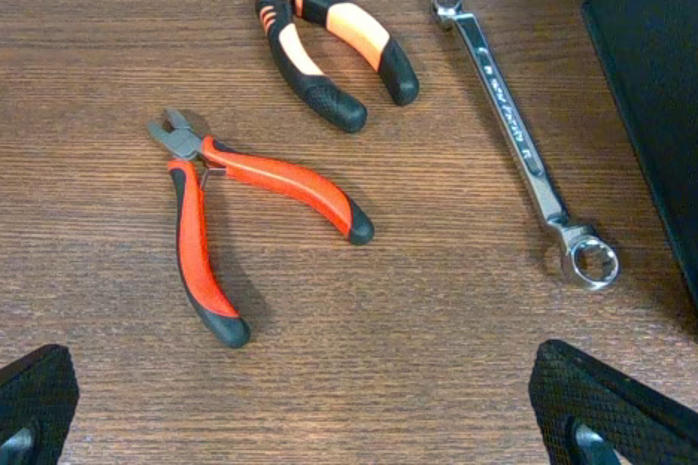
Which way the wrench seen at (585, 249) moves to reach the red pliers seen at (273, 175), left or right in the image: left.
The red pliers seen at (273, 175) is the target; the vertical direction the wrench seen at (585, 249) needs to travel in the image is up.
